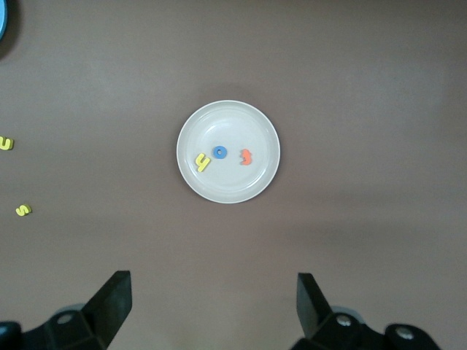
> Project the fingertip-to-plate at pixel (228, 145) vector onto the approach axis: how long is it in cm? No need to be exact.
40 cm
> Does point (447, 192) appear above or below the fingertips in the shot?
above
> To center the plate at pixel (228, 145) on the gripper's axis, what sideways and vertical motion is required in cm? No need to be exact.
right by 0 cm, up by 7 cm
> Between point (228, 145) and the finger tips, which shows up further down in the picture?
the finger tips
